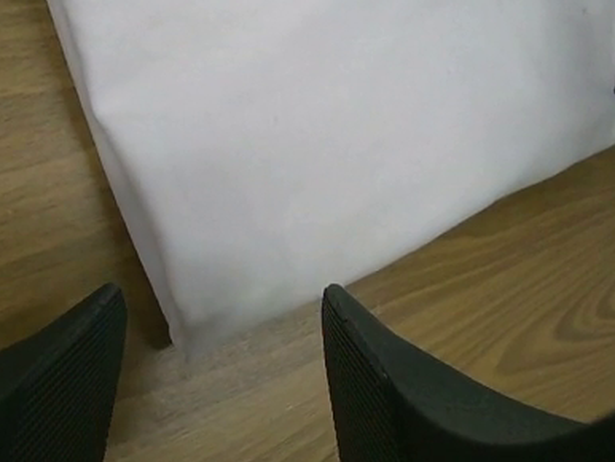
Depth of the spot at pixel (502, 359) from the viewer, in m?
Around 0.257 m.

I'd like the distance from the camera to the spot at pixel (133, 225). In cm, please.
Looks like 16.9 cm.

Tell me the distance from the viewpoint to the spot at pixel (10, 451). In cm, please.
Estimated at 7.4 cm.

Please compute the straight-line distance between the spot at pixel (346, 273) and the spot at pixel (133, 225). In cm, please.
About 6.7 cm apart.

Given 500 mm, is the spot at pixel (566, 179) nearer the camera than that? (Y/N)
Y

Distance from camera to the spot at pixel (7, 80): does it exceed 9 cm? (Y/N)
Y

